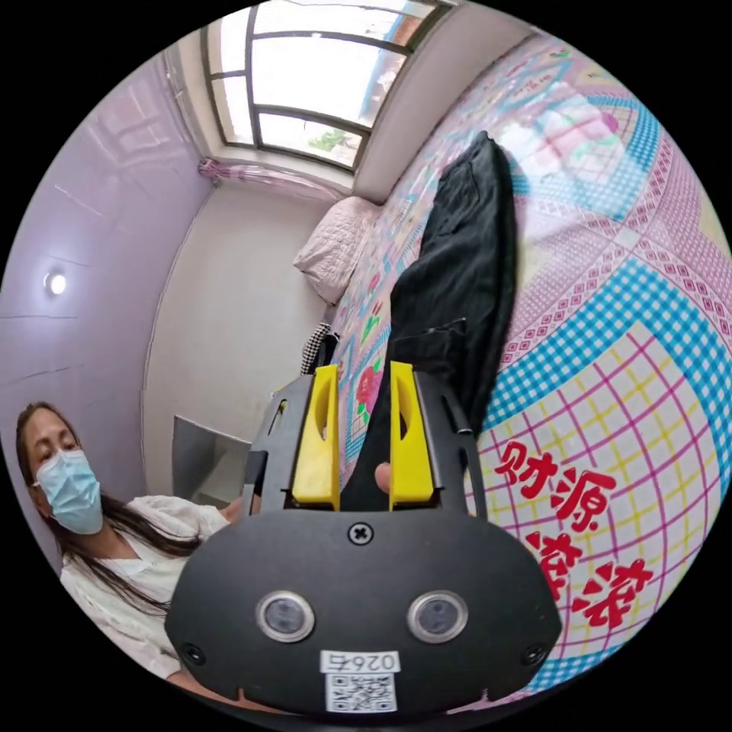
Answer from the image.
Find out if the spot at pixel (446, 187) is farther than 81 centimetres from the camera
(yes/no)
no
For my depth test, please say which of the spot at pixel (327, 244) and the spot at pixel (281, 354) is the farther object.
the spot at pixel (281, 354)
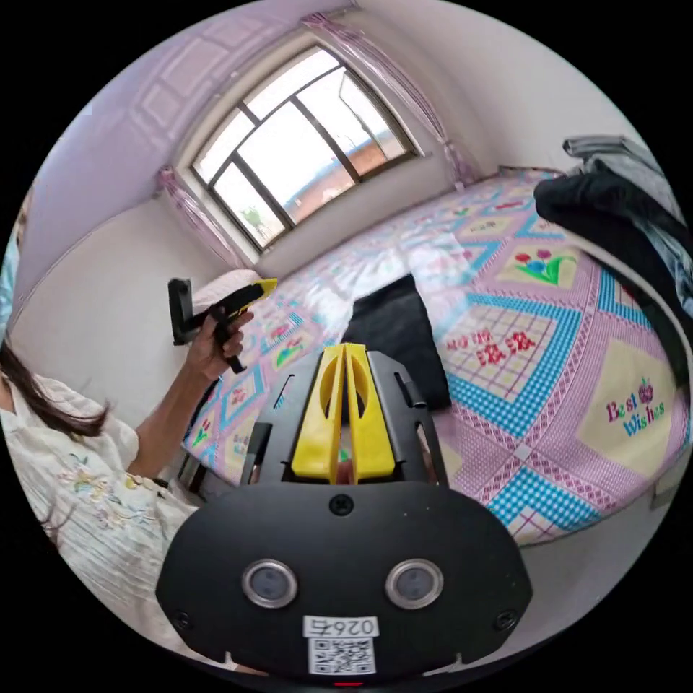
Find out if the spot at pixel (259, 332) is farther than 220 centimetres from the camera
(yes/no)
no
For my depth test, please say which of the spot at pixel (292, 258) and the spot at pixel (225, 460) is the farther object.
the spot at pixel (292, 258)
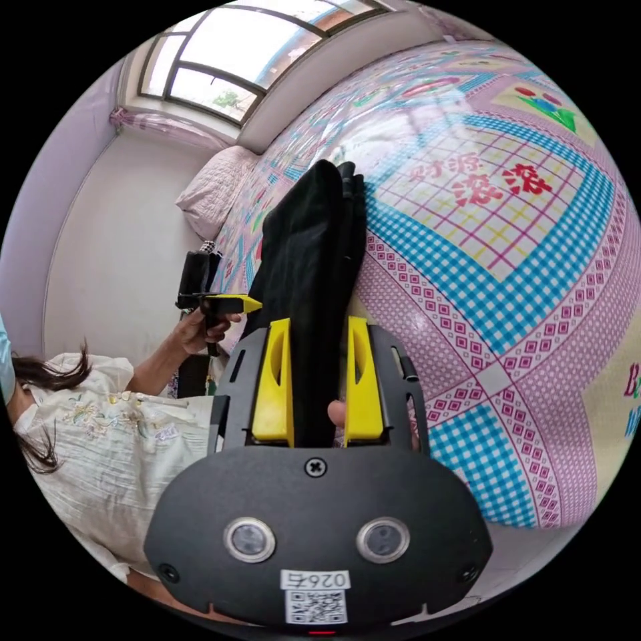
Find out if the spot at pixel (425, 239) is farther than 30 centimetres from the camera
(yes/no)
no
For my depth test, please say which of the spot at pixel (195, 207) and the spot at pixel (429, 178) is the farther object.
the spot at pixel (195, 207)
